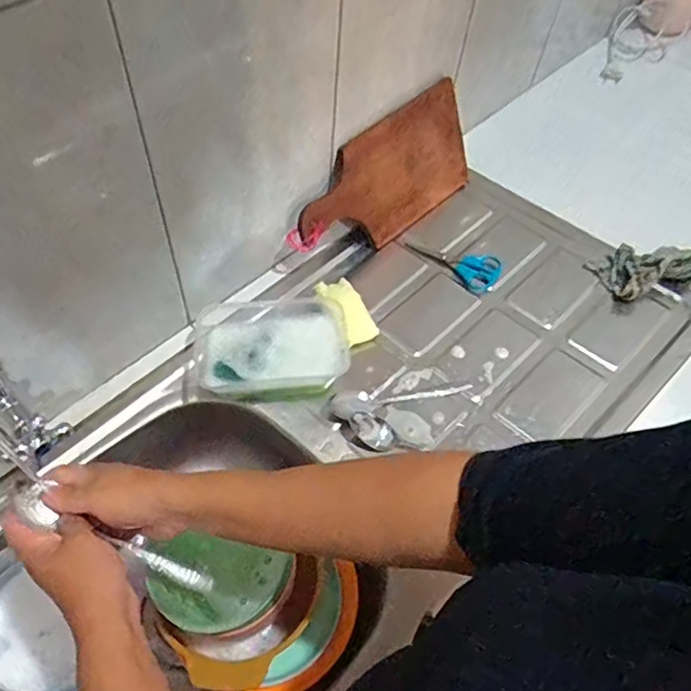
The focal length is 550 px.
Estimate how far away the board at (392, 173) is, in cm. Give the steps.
Edge pixels: (300, 237), (460, 122)
Actual size ~ 26.5 cm
Apparent size = sqrt((460 - 300)**2 + (237 - 122)**2) = 197 px
Depth = focal length * actual size / apparent size = 550 * 26.5 / 197 = 74.0 cm
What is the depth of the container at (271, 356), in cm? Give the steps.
Edge pixels: (193, 356), (349, 347)
Actual size ~ 18.5 cm
Apparent size = sqrt((349 - 193)**2 + (356 - 347)**2) = 156 px
Depth = focal length * actual size / apparent size = 550 * 18.5 / 156 = 65.2 cm
